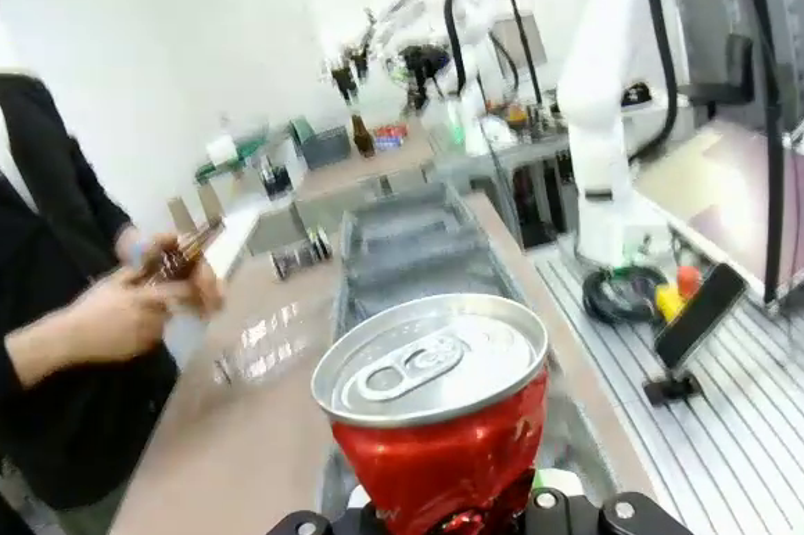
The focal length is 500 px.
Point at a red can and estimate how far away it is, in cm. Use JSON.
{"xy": [430, 392], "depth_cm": 9.3}
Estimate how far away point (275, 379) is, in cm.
71.1
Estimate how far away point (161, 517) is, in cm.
52.6
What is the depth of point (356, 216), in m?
1.02
